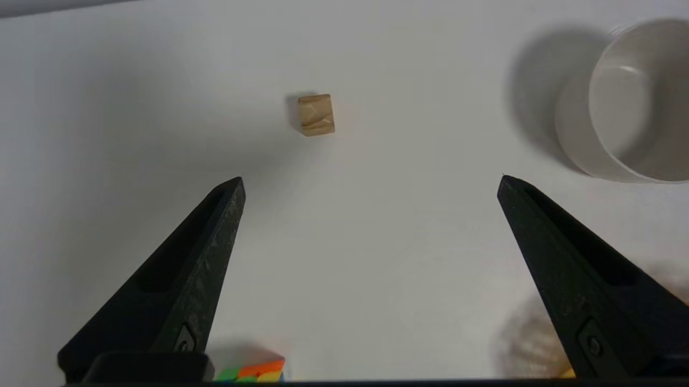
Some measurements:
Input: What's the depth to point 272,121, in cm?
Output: approx. 29.1 centimetres
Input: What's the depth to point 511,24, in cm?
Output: approx. 29.4 centimetres
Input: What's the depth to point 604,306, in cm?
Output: approx. 7.3 centimetres
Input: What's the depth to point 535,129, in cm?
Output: approx. 29.2 centimetres
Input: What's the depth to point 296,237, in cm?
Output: approx. 28.7 centimetres
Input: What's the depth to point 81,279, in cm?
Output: approx. 28.5 centimetres
